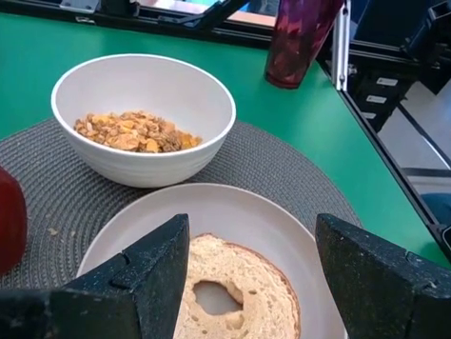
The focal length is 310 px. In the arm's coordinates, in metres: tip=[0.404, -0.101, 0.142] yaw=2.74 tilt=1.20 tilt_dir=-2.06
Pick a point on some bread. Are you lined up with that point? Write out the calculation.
Bread: pixel (227, 291)
Going straight down, the gripper lands: below the image
Error right in the image ≈ 0.017 m
Error up in the image ≈ 0.040 m
Image right, in the arm's axes = (cos(yaw), sin(yaw)) = (cos(2.74), sin(2.74)) = (-0.920, 0.391)
Image up, in the arm's axes = (-sin(yaw), cos(yaw)) = (-0.391, -0.920)
Move = error right × image right + error up × image up = 0.017 × (-0.920, 0.391) + 0.040 × (-0.391, -0.920) = (-0.031, -0.030) m
New position = tip + move = (0.404, -0.101) + (-0.031, -0.030) = (0.373, -0.131) m
Length of the move = √((-0.031)² + (-0.030)²) = 0.043 m
Lined up (within 0.02 m)? 0.043 ≥ 0.02, so no
